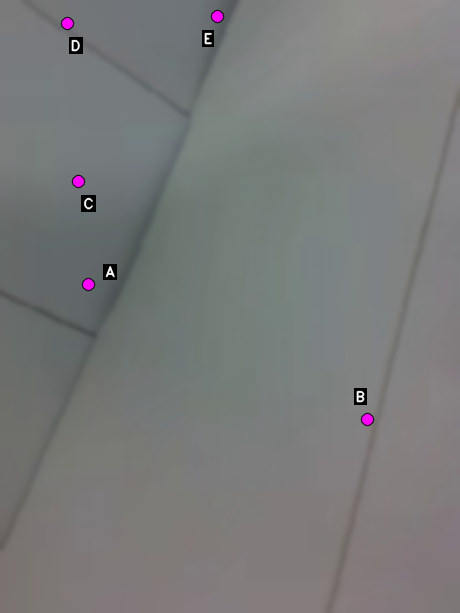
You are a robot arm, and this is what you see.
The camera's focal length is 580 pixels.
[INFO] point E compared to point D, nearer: point D
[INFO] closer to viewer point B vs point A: point B
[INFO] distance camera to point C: 84.1cm
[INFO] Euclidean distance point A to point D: 38.0cm
